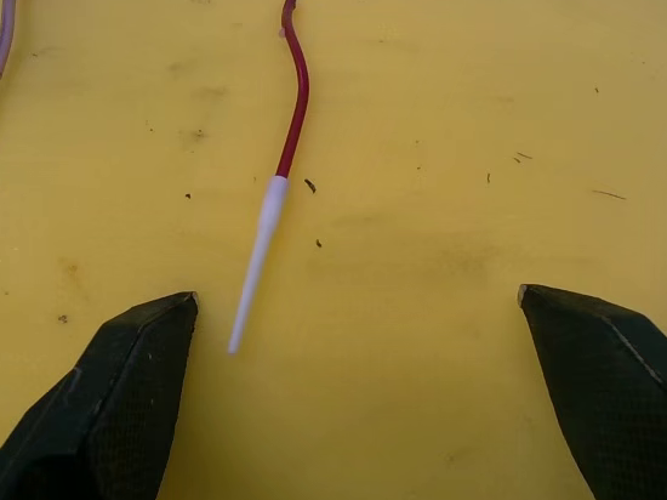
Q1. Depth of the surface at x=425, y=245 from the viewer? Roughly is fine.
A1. roughly 0.11 m

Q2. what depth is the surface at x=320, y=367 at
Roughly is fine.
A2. roughly 0.10 m

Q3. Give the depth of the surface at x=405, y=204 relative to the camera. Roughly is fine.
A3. roughly 0.12 m

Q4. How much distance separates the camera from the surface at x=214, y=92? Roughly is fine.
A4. roughly 0.13 m

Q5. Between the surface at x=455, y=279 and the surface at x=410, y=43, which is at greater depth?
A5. the surface at x=410, y=43

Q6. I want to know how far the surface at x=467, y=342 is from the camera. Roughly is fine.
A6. roughly 0.10 m

